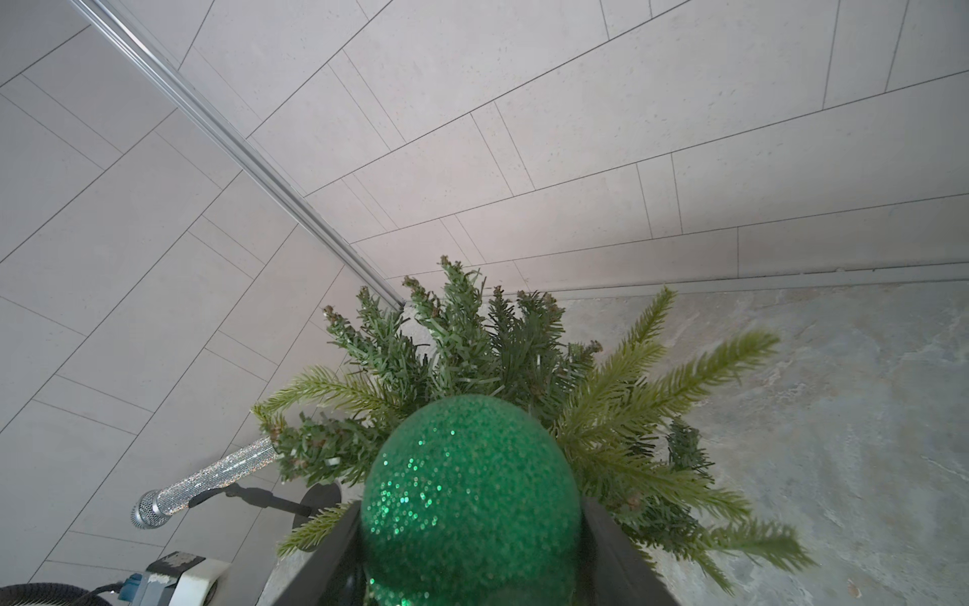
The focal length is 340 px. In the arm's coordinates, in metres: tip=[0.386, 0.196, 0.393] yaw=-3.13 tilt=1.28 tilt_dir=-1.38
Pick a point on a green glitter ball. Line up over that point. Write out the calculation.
Green glitter ball: pixel (471, 498)
Where the gripper would land: (471, 514)
Gap right in the image ~ 0.015 m
Gap up in the image ~ -0.005 m (measured parallel to the ground, though from here the point appears above the landing spot)
Image right, in the arm's axes = (cos(yaw), sin(yaw)) = (cos(-3.13), sin(-3.13)) = (-1.000, -0.012)
Image up, in the arm's axes = (-sin(yaw), cos(yaw)) = (0.012, -1.000)
Move = gap right * image right + gap up * image up = 0.015 * (-1.000, -0.012) + (-0.005) * (0.012, -1.000) = (-0.015, 0.005) m
Goal = tip + move = (0.386, 0.196) + (-0.015, 0.005) = (0.371, 0.201) m
Length of the move = sqrt((-0.015)**2 + 0.005**2) = 0.016 m
Already lined up (within 0.02 m)? 0.016 < 0.02, so yes
